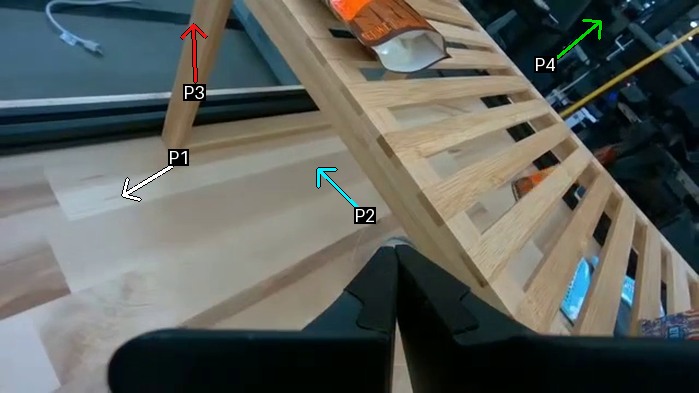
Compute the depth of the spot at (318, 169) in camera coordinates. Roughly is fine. It's 36 centimetres away.
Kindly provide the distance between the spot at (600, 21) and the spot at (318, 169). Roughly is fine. Around 333 centimetres, point to point.
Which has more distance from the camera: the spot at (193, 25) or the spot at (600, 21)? Probably the spot at (600, 21).
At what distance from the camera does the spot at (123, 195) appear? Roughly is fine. It's roughly 24 centimetres from the lens.
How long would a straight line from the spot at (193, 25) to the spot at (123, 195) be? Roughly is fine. Close to 12 centimetres.
